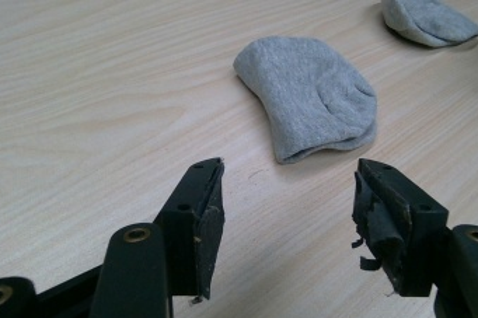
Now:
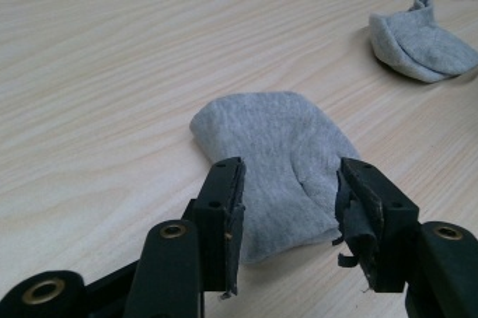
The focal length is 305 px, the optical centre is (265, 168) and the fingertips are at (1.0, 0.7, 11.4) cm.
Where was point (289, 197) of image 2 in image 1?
[316, 111]
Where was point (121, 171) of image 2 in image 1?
[179, 95]
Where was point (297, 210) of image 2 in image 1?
[324, 120]
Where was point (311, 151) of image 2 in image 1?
[334, 82]
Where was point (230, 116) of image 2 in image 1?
[269, 51]
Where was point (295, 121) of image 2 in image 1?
[320, 61]
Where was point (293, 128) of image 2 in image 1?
[319, 66]
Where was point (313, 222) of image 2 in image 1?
[336, 129]
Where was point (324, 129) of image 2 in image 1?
[344, 69]
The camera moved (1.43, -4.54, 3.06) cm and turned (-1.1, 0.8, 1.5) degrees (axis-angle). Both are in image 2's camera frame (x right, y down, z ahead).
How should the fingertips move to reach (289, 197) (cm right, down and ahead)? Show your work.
Match in image 1: (316, 111)
Lens distortion: small
Without the rotation = (316, 111) rotated by (1.1, -0.8, -1.5) degrees = (310, 104)
Shift in y = 104 - 197 = -93 px
Pixels from centre = 104 - 168 = -64 px
Depth = (focal length × move down - pixels from centre × move ahead) / shift = (305 × (-4.54) - (-64) × 3.06) / (-93) = (-1384.7 - (-195.84)) / (-93) = -1188.86 / (-93) = 12.8 cm
Right of the camera = (x - centre x) × depth / focal length = (289 - 265) × 12.8 / 305 = 1.0 cm
Down from the camera = (y - centre y) × depth / focal length = (197 - 168) × 12.8 / 305 = 1.2 cm
Offset = (right, down, depth) - fingertips = (1.0, 1.2, 12.8) - (1.0, 0.7, 11.4) = (0.0, 0.5, 1.4) cm
Between the fingers? maybe
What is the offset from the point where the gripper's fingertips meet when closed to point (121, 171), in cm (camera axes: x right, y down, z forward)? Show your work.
Match in image 1: (179, 95)
Lens distortion: small
Without the rotation = (179, 95) rotated by (1.1, -0.8, -1.5) degrees = (172, 91)
Shift in y = 91 - 171 = -80 px
Pixels from centre = 91 - 168 = -77 px
Depth = (focal length × move down - pixels from centre × move ahead) / shift = (305 × (-4.54) - (-77) × 3.06) / (-80) = (-1384.7 - (-235.62)) / (-80) = -1149.08 / (-80) = 14.4 cm
Right of the camera = (x - centre x) × depth / focal length = (121 - 265) × 14.4 / 305 = -6.8 cm
Down from the camera = (y - centre y) × depth / focal length = (171 - 168) × 14.4 / 305 = 0.1 cm
Offset = (right, down, depth) - fingertips = (-6.8, 0.1, 14.4) - (1.0, 0.7, 11.4) = (-7.8, -0.6, 3.0) cm
Between the fingers? no
